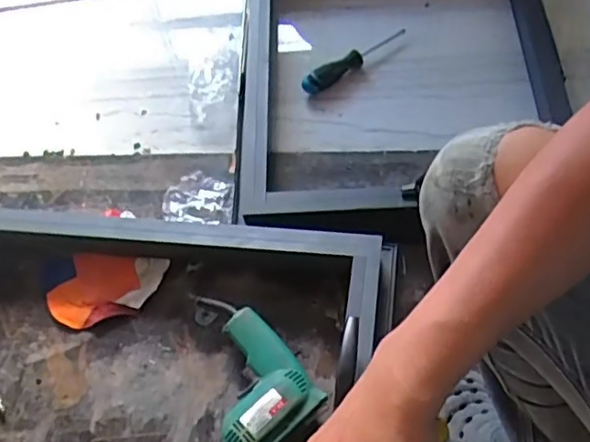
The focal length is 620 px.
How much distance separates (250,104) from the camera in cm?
97.0

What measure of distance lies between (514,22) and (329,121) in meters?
0.385

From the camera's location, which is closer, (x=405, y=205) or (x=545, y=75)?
(x=405, y=205)

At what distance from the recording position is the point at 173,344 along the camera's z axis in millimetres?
806

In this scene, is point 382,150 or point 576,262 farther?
point 382,150

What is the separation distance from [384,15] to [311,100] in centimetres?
24.6

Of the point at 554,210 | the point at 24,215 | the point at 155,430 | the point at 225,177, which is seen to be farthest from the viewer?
the point at 225,177

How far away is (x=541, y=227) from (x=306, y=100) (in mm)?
727

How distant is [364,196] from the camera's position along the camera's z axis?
0.829m

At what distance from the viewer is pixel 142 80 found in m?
1.069

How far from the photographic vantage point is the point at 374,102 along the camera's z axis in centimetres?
98.9

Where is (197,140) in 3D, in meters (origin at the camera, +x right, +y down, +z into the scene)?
(-0.149, -0.125, 0.987)

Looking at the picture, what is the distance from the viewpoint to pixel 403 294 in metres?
0.809

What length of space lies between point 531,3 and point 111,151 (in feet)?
2.495

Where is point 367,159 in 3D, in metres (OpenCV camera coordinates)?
(0.111, -0.093, 0.927)

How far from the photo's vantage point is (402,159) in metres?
0.923

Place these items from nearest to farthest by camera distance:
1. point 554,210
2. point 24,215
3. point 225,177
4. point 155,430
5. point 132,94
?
point 554,210 < point 155,430 < point 24,215 < point 225,177 < point 132,94

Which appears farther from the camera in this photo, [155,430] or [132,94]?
[132,94]

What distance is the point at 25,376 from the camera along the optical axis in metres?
0.804

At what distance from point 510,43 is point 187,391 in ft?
2.481

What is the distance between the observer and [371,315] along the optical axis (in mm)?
755

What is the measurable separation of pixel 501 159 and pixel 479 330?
0.426 ft

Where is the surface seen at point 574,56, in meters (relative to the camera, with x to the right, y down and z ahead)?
(0.483, -0.286, 1.030)
